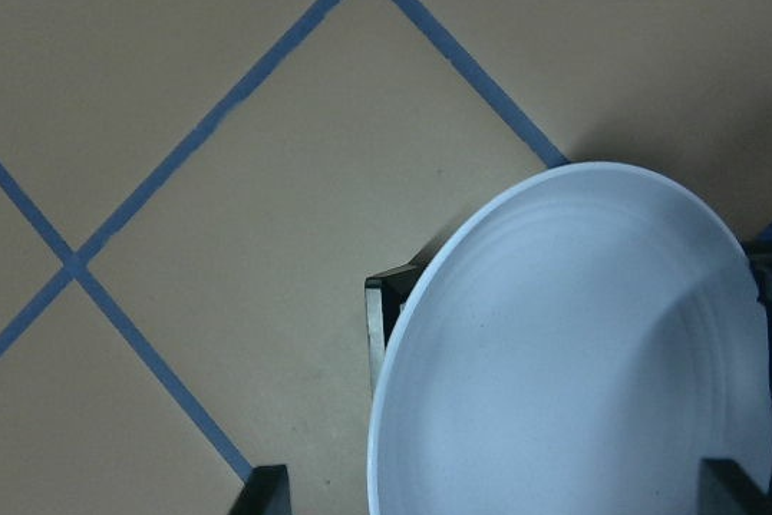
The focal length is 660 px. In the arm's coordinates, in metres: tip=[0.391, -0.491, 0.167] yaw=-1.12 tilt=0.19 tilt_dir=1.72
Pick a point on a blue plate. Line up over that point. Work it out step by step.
Blue plate: pixel (577, 380)
Going straight down, the gripper lands at: (518, 363)
Gap right in the image ≈ 0.024 m
Gap up in the image ≈ -0.010 m
Image right, in the arm's axes = (cos(yaw), sin(yaw)) = (cos(-1.12), sin(-1.12)) = (0.436, -0.900)
Image up, in the arm's axes = (-sin(yaw), cos(yaw)) = (0.900, 0.436)
Move = gap right * image right + gap up * image up = 0.024 * (0.436, -0.900) + (-0.010) * (0.900, 0.436) = (0.001, -0.026) m
Target = tip + move = (0.391, -0.491) + (0.001, -0.026) = (0.392, -0.517) m
Length of the move = sqrt(0.001^2 + (-0.026)^2) = 0.026 m
Lined up before the move (within 0.02 m)? 0.026 >= 0.02, so no
